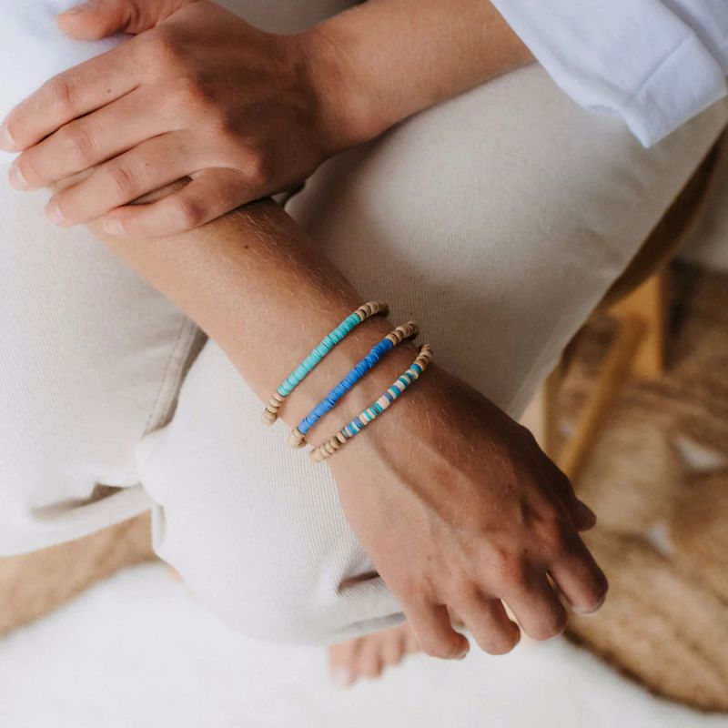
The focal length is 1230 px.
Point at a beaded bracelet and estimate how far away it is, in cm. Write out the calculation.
Pixel: (350, 381)
Edges: (288, 442), (413, 321)
Apparent size = √((413 − 288)² + (442 − 321)²) = 174 px
Actual size ≈ 6.2 cm
Depth = focal length × actual size ÷ apparent size = 1230 × 6.2 ÷ 174 = 43.8 cm
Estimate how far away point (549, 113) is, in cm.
48.3
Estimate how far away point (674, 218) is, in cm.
56.4
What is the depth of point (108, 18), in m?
0.460
